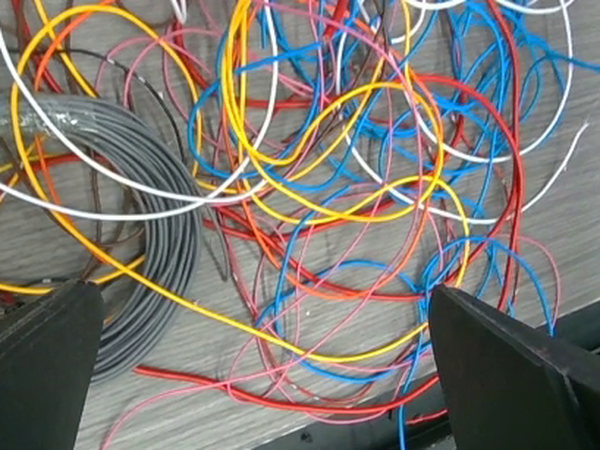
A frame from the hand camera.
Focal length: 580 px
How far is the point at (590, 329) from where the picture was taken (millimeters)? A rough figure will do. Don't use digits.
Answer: four hundred five millimetres
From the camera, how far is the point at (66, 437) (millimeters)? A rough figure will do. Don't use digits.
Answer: one hundred twenty-two millimetres
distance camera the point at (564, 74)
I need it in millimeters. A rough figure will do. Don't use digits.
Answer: three hundred fifty-one millimetres
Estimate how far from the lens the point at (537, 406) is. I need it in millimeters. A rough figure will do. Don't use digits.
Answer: ninety-one millimetres
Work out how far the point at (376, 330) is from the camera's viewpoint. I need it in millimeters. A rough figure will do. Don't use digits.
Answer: three hundred four millimetres
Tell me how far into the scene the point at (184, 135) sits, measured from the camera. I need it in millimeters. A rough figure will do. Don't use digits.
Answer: two hundred forty-eight millimetres
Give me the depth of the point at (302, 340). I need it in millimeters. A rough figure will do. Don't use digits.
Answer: two hundred eighty-five millimetres
